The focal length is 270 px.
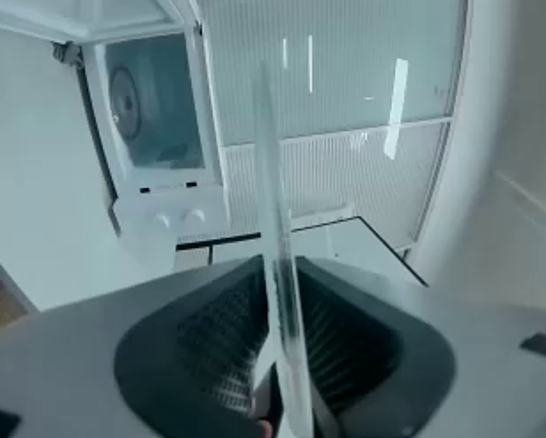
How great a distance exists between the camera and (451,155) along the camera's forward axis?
68.17 inches

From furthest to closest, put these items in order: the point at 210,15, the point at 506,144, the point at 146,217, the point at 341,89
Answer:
the point at 506,144 > the point at 341,89 > the point at 210,15 > the point at 146,217

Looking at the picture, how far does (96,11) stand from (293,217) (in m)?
1.530

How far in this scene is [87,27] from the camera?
278mm

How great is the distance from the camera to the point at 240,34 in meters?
0.960

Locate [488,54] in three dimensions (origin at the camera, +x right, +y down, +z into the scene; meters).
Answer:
(1.487, -0.988, 1.269)

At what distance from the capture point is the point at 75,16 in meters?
0.227

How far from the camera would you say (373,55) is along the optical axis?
3.746 feet

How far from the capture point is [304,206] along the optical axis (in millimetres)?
1665

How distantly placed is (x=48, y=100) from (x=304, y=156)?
125.7 cm

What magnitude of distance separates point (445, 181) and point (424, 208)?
26.6 centimetres

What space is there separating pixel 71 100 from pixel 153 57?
0.172 metres

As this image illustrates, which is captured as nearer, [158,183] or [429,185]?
[158,183]

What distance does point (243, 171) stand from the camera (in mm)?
1401

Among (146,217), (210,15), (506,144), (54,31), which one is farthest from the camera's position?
(506,144)

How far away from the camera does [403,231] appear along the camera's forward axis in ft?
6.882

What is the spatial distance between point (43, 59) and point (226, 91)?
926 millimetres

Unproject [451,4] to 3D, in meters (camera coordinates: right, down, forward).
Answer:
(1.056, -1.136, 1.018)

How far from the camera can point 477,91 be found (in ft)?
4.714

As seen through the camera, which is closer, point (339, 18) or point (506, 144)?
point (339, 18)

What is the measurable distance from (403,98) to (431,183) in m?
0.794

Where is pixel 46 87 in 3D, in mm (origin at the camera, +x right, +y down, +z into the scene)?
(-346, -169, 297)

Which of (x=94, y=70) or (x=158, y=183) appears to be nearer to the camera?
(x=94, y=70)
